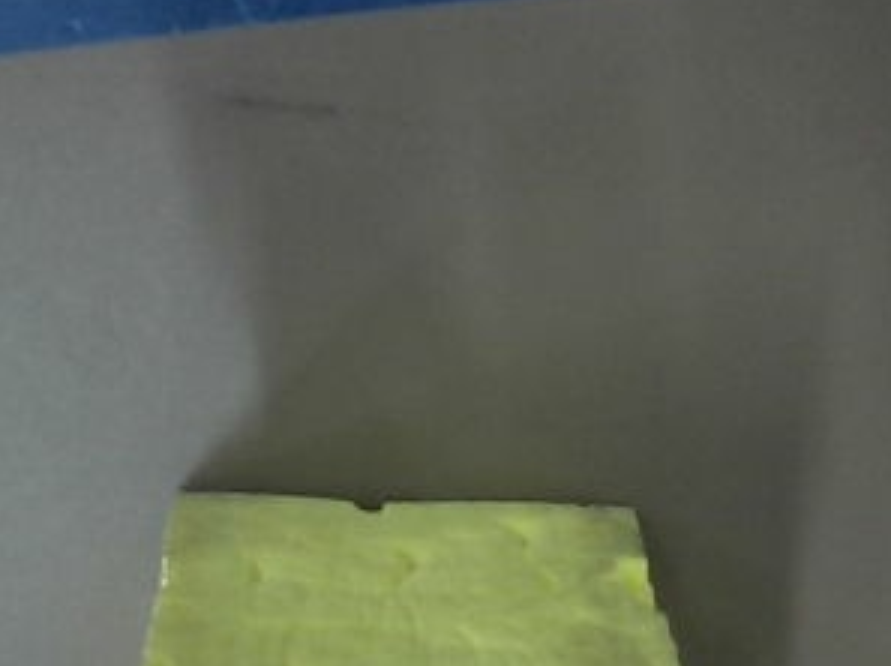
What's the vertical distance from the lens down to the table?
Around 16.2 cm
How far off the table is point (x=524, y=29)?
Around 0.0 cm
